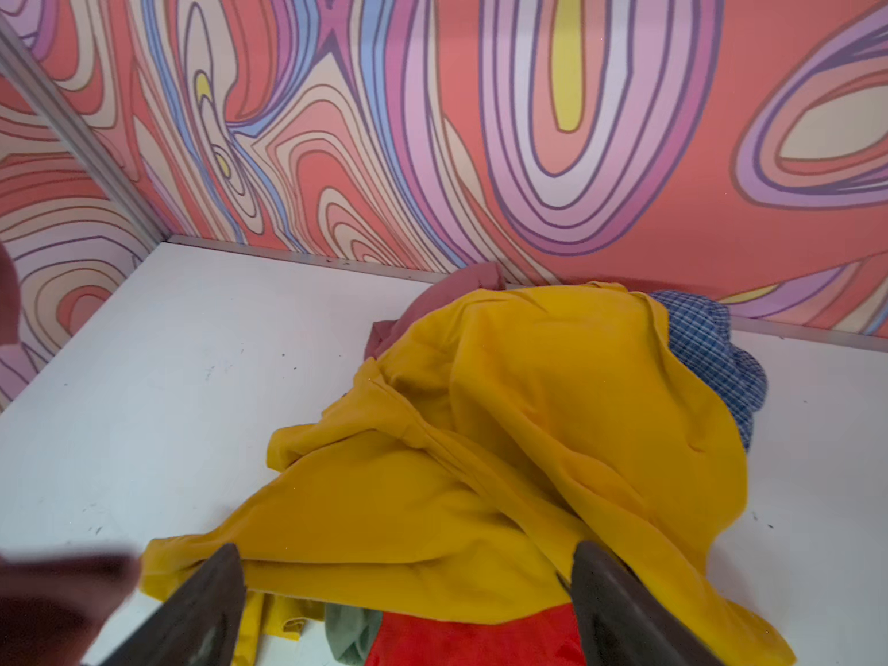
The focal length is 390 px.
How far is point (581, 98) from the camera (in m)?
0.343
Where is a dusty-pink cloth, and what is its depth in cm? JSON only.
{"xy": [482, 276], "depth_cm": 41.6}
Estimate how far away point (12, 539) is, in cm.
44.7
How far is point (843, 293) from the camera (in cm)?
37.0
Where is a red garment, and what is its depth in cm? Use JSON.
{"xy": [524, 654], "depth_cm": 23.2}
